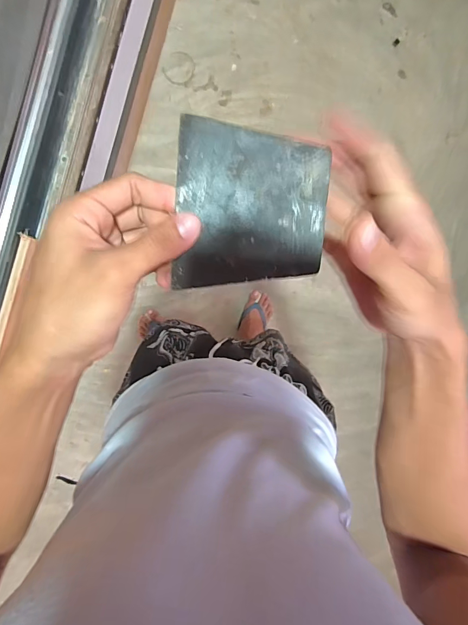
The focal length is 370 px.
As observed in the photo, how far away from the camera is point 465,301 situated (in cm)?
158.5

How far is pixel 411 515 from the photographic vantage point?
0.347 metres

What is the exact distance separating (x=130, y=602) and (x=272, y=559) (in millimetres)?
84

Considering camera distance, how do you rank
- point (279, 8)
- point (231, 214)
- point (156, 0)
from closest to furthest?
1. point (231, 214)
2. point (156, 0)
3. point (279, 8)

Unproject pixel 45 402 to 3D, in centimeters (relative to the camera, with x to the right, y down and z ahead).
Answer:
(-12.9, 6.1, 25.6)

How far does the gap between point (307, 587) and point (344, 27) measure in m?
1.749

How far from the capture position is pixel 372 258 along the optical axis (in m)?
0.209

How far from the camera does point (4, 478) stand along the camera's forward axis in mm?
279

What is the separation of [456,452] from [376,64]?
1.594 m

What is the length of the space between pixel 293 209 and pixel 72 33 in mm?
803

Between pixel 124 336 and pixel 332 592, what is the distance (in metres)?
1.299

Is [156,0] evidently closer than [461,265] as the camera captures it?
Yes

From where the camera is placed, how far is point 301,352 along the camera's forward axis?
1481 mm

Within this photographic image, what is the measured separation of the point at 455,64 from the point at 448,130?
27.0cm

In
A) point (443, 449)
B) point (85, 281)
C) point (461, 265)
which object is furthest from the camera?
point (461, 265)

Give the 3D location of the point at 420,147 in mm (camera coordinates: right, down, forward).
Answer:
(723, -638, 1443)

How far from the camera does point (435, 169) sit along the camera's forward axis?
4.729 feet

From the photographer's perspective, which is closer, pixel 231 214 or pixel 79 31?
pixel 231 214

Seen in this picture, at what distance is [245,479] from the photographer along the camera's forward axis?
0.314 metres

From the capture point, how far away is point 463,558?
0.326 metres

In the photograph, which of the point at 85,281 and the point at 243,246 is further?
the point at 243,246

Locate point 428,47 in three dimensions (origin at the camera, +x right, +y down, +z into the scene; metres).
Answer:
(0.762, -1.038, 1.447)

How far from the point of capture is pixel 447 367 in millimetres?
278
